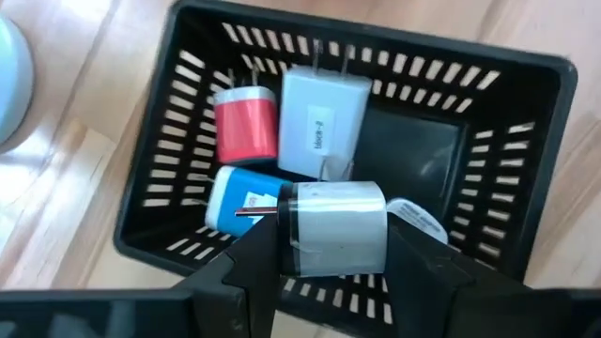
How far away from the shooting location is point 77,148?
0.194 meters

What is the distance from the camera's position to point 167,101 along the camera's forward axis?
133 mm

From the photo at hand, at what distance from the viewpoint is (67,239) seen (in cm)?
19.3

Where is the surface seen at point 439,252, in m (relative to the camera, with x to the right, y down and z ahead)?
(0.034, 0.020, 0.074)

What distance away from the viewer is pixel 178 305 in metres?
0.035

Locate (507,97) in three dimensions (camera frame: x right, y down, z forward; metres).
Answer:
(0.080, -0.029, 0.117)

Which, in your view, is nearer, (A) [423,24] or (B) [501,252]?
(B) [501,252]

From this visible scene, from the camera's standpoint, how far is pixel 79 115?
19.5 centimetres

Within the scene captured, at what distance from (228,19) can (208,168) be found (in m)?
0.077

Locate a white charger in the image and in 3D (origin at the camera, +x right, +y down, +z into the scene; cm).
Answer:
(334, 226), at (0.9, 1.6, 9.1)

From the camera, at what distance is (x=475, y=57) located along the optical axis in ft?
0.348

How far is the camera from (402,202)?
0.125 meters

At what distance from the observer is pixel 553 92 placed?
102 millimetres

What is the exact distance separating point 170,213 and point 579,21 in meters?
0.220

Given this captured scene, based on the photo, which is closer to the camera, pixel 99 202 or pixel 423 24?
pixel 423 24

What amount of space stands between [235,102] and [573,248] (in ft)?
0.575

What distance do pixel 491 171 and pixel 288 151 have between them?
0.285ft

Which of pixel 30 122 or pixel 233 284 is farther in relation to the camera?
pixel 30 122
